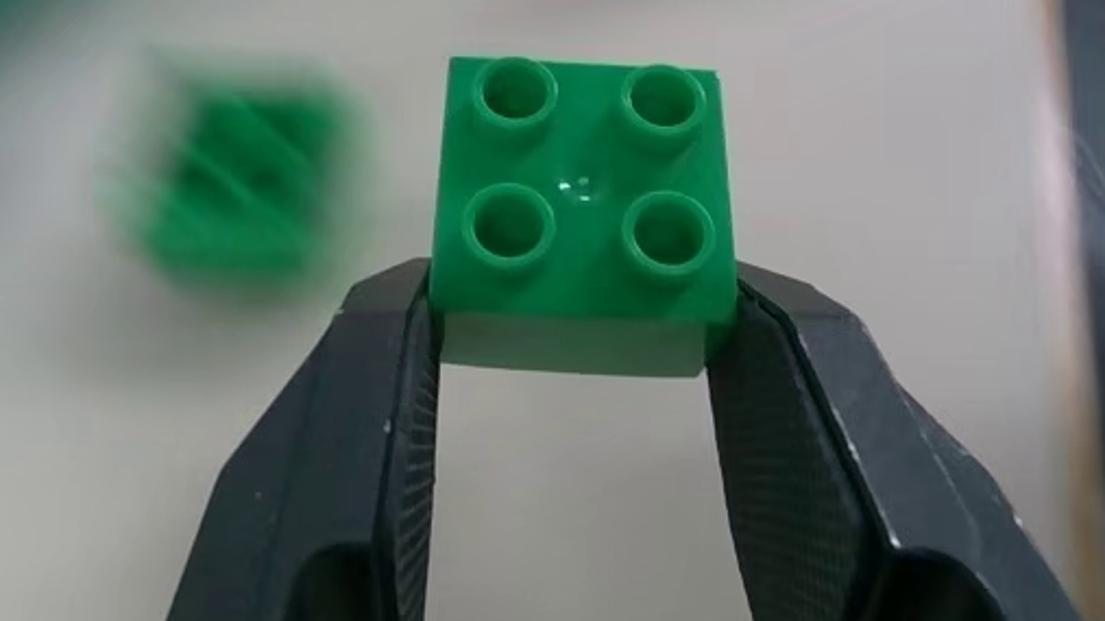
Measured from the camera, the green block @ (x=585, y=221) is 0.091 meters away.
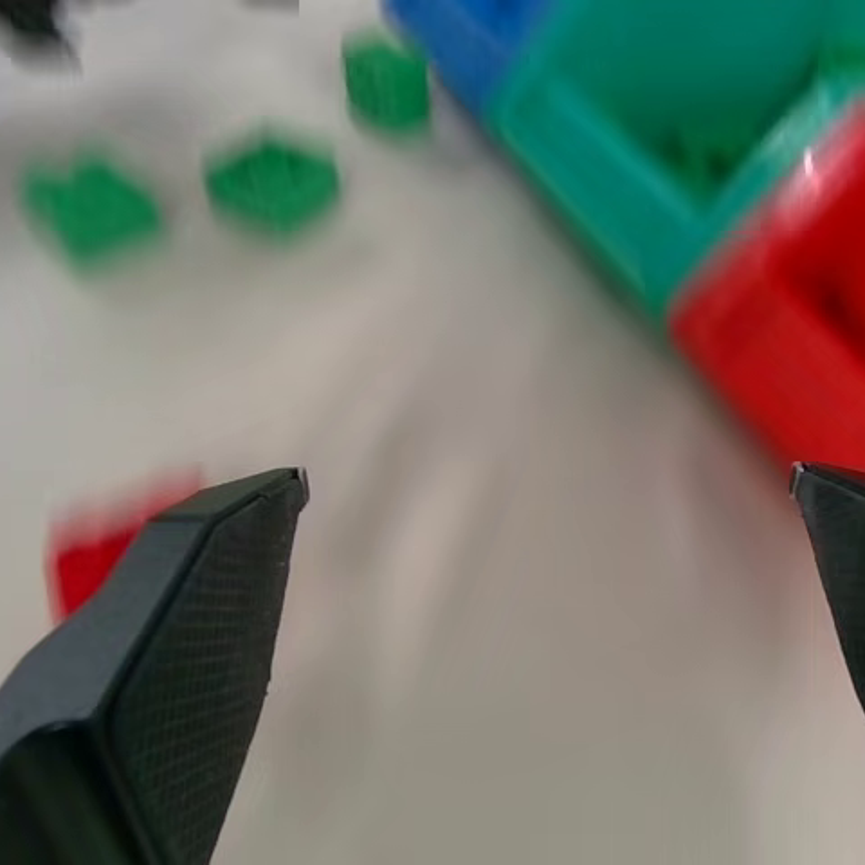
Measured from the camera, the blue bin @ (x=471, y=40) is 0.260 meters away.
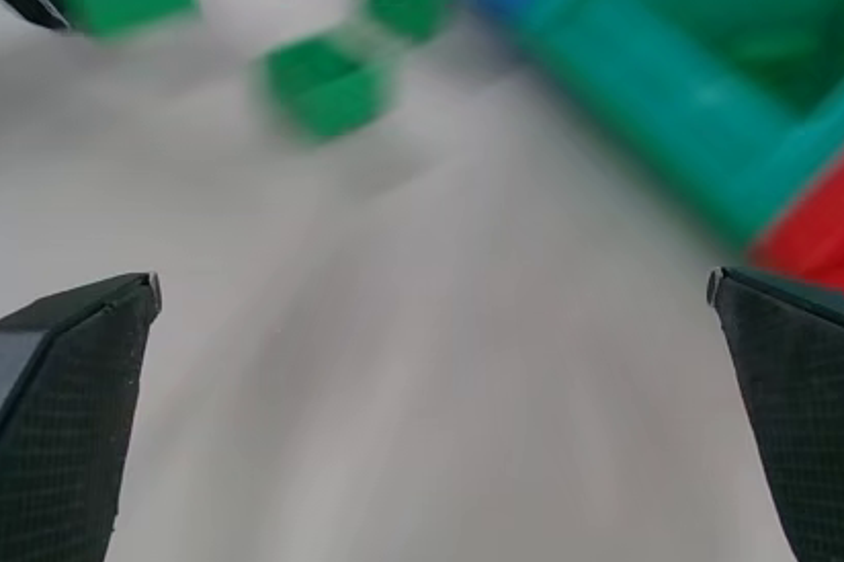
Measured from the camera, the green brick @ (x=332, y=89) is 0.255 meters away.
